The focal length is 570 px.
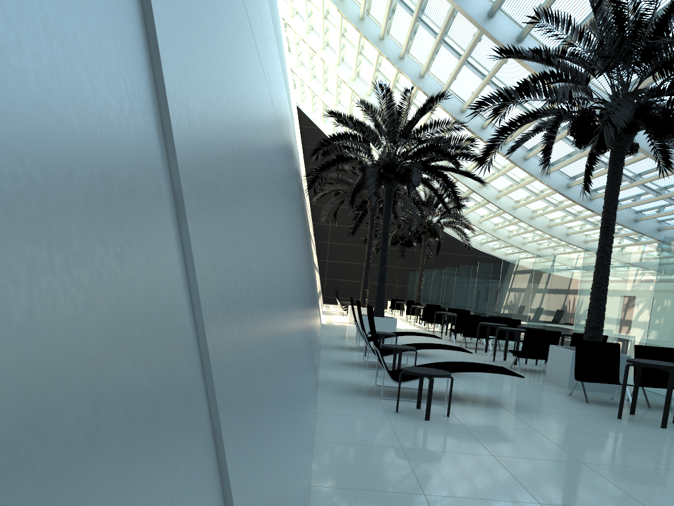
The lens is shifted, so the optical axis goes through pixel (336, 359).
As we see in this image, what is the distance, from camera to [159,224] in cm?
113

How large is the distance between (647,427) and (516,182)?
19.4 meters

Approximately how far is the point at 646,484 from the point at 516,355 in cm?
719

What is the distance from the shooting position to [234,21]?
3.03 meters

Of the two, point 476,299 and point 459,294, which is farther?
point 459,294

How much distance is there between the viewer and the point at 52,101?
716 millimetres

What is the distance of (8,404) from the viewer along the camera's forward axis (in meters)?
0.53

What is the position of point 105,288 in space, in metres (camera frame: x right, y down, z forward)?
(-0.33, -0.10, 0.81)

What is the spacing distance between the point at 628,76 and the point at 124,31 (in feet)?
34.7

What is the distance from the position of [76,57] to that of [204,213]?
685 mm

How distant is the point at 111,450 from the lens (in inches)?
29.7

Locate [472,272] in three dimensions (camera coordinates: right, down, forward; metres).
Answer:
(5.51, -3.56, 23.39)

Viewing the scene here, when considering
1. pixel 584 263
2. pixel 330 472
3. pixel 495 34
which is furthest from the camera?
pixel 495 34

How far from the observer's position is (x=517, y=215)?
27.2m

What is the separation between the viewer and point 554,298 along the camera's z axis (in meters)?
14.8

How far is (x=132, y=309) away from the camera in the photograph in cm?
91

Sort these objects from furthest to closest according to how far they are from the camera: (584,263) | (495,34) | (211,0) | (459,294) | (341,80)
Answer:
(341,80), (459,294), (495,34), (584,263), (211,0)

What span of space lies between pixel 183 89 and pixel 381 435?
4.41 metres

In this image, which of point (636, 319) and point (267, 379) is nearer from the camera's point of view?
point (267, 379)

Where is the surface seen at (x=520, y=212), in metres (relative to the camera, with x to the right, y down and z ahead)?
(8.69, -6.98, 27.20)

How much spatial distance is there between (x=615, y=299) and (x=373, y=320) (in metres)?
6.96

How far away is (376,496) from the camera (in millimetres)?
3898
